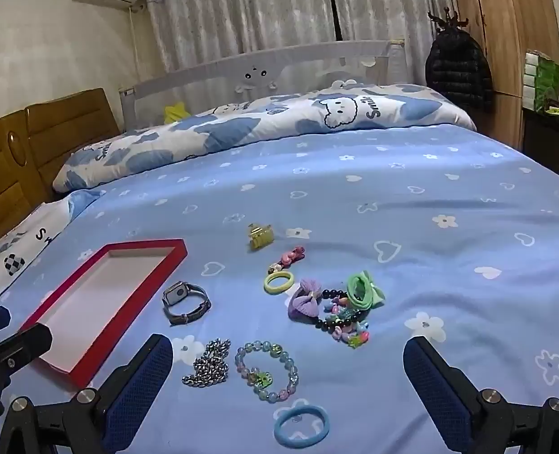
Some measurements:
Estimate depth: the bed at pixel <461, 200>.
A. 910 millimetres B. 441 millimetres C. 633 millimetres
-> B
which one is more distant the spot at pixel <366, 72> or the spot at pixel <476, 360>
A. the spot at pixel <476, 360> B. the spot at pixel <366, 72>
-> B
How far is the spot at pixel <476, 360> away from the bed at pixel <461, 200>?
A. 174 millimetres B. 356 millimetres
-> B
